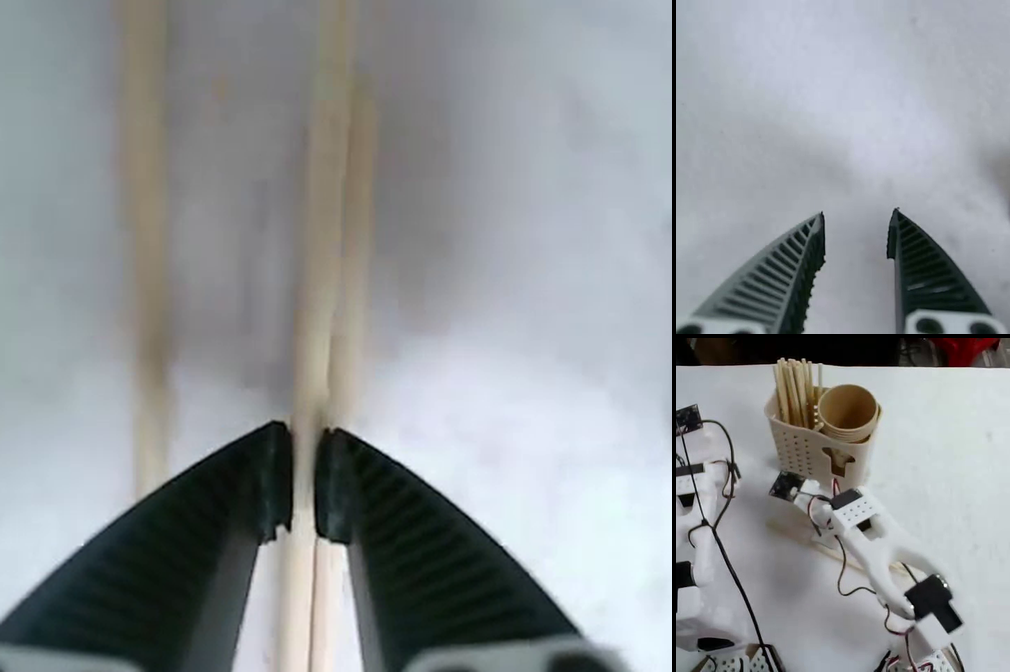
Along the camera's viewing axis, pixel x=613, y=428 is 15.1 centimetres out.
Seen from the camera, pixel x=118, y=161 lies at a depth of 13.1 centimetres.
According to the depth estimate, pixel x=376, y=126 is 13.4 centimetres from the camera.
